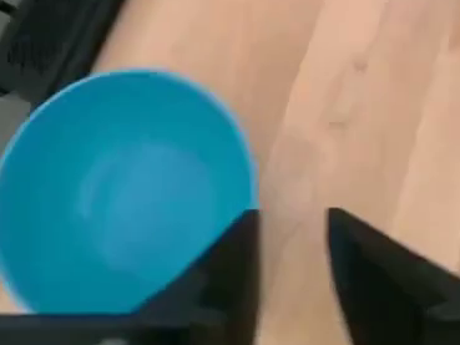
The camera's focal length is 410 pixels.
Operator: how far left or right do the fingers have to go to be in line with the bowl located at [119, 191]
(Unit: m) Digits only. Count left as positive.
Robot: +0.100
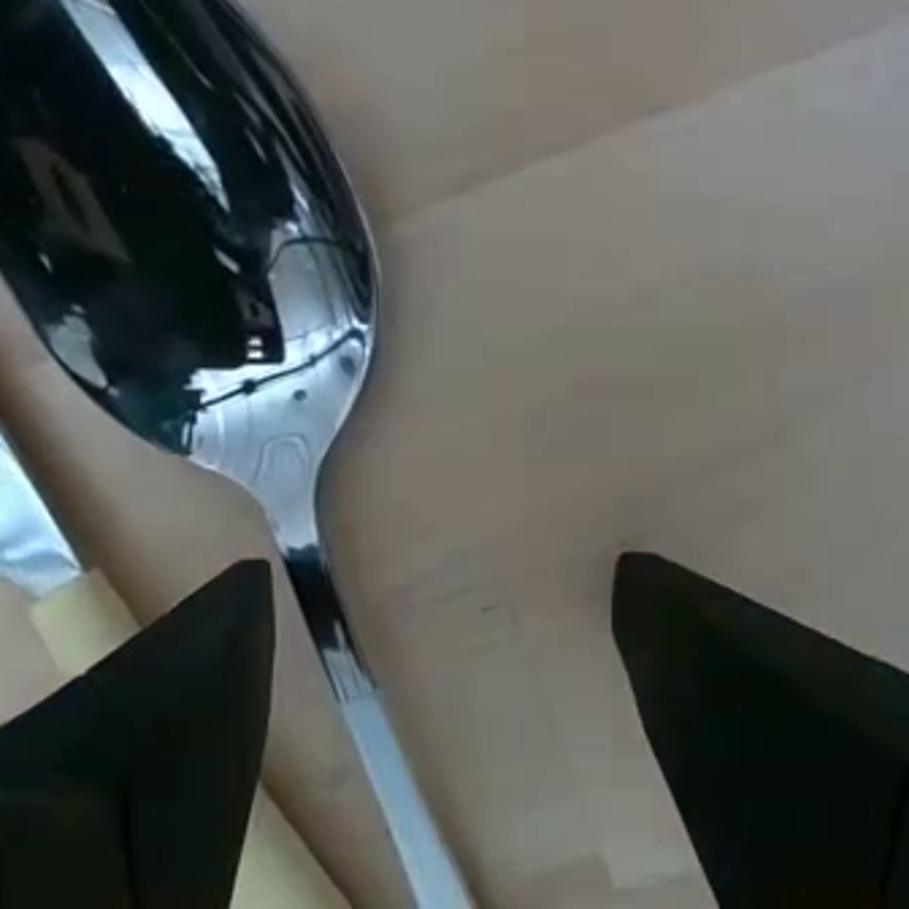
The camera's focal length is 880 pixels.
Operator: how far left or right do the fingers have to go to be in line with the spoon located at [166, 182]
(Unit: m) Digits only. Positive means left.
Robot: +0.030
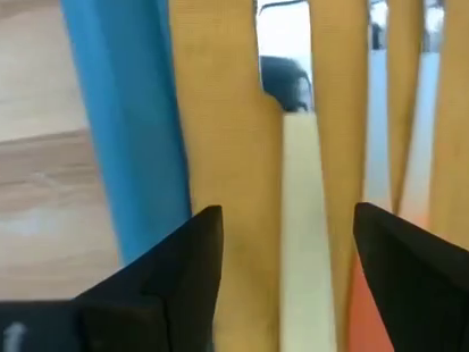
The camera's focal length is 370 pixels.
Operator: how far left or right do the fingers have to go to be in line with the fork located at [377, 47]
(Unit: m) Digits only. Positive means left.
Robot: -0.029
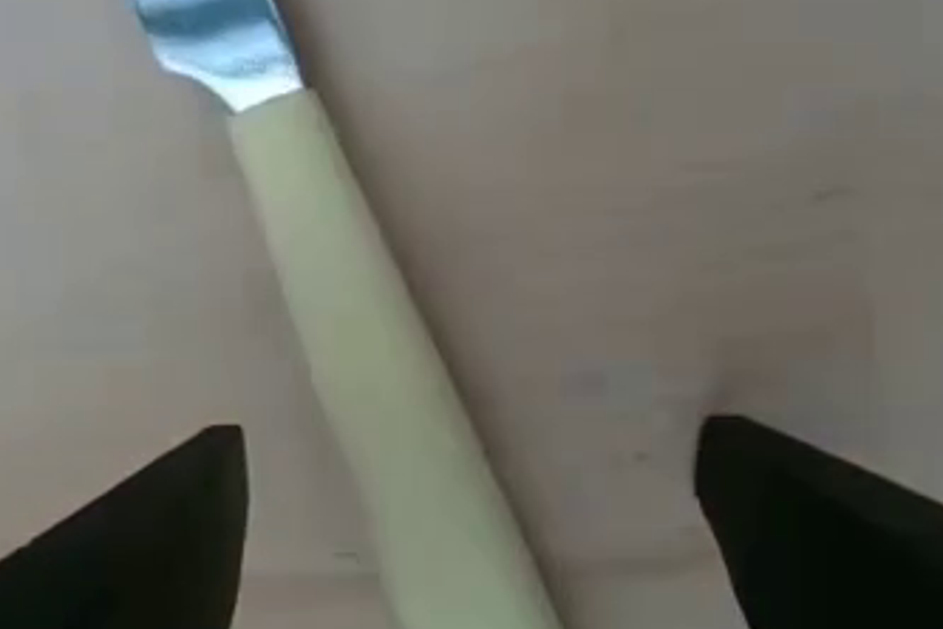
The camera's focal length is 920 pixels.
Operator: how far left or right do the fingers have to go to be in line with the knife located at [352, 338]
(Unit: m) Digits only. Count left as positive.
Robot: +0.014
